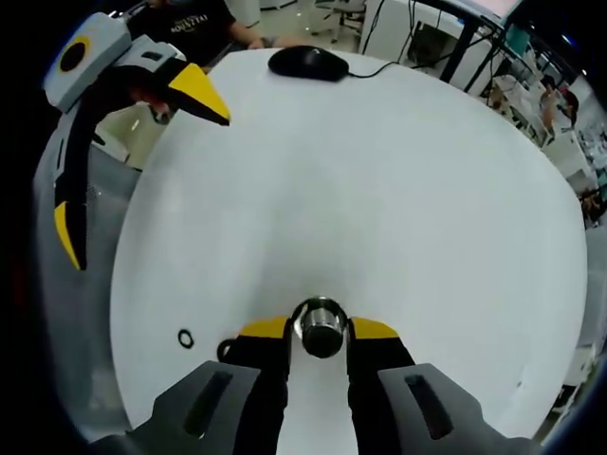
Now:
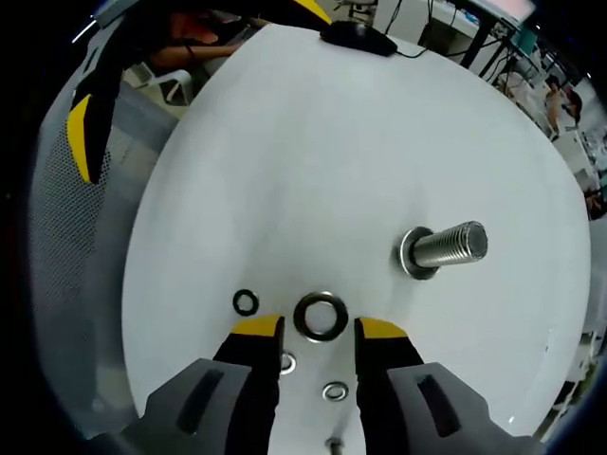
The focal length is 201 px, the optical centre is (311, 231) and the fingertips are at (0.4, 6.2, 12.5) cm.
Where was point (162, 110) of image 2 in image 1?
[124, 165]
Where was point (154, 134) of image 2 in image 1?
[121, 185]
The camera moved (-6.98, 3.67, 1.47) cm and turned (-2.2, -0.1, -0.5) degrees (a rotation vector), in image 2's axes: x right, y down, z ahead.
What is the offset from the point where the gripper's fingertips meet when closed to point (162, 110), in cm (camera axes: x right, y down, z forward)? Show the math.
Same point in image 1: (124, 165)
Lens distortion: too large to triangulate
Depth by eye ≈ 14.3 cm
Right of the camera ≈ -16.2 cm
Down from the camera ≈ -13.2 cm
Offset = (right, down, depth) − fingertips = (-16.2, -13.2, 14.3) − (0.4, 6.2, 12.5) = (-16.6, -19.4, 1.8) cm
Would closing now pinch that exact spot? no
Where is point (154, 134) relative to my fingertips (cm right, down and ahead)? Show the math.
Same point in image 1: (121, 185)
Lens distortion: too large to triangulate
Depth by eye ≈ 15.0 cm
Right of the camera ≈ -17.3 cm
Down from the camera ≈ -10.7 cm
Offset = (right, down, depth) − fingertips = (-17.3, -10.7, 15.0) − (0.4, 6.2, 12.5) = (-17.7, -16.9, 2.5) cm
Would closing now pinch that exact spot? no
